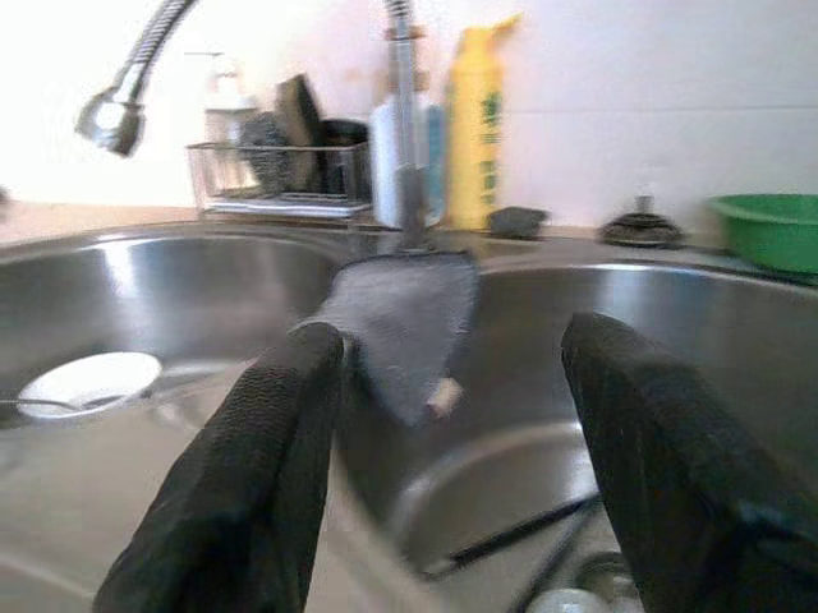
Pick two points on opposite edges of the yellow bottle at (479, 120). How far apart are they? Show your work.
Actual size ≈ 5.4 cm
Endpoints: (445, 116), (501, 123)
Size in the image = √((501 - 445)² + (123 - 116)²) = 56 px
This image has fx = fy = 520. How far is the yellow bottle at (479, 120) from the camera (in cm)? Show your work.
Depth = focal length × actual size / size in the image = 520 × 5.4 / 56 = 50.1 cm
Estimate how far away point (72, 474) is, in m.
0.194
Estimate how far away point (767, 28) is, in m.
0.426
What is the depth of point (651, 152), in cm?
48.1
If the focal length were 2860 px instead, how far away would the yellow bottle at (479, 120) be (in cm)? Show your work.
Depth = focal length × actual size / size in the image = 2860 × 5.4 / 56 = 275.8 cm
